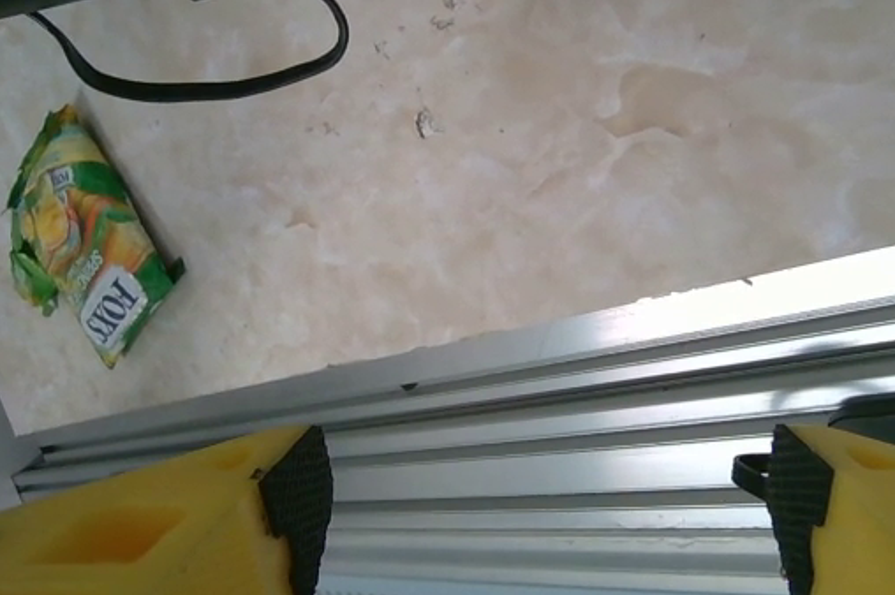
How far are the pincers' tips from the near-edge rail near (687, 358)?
I'd put it at 7.7 inches.
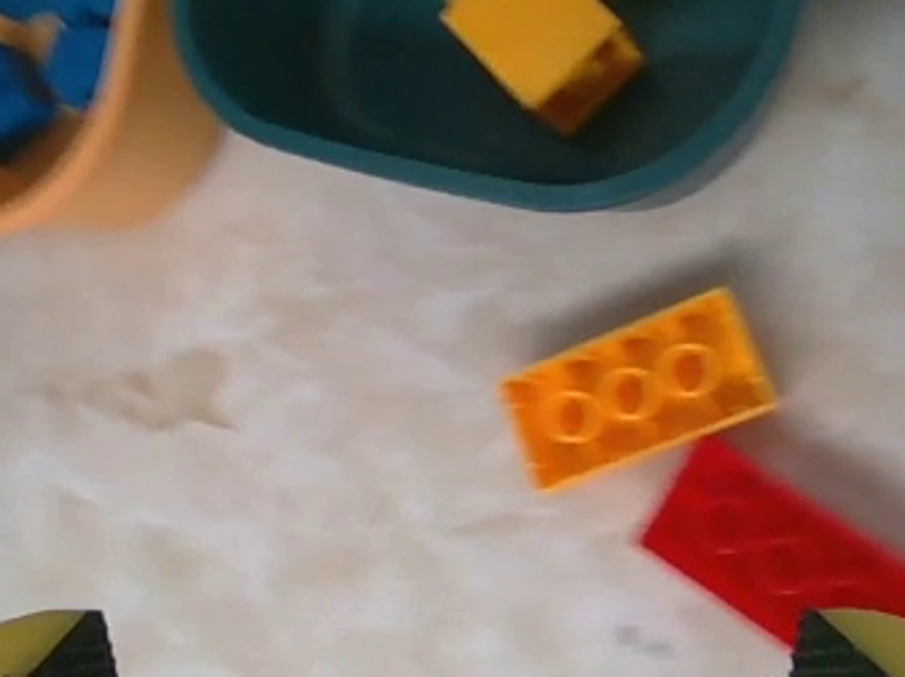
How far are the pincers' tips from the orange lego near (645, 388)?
I'd put it at 7.1 inches.
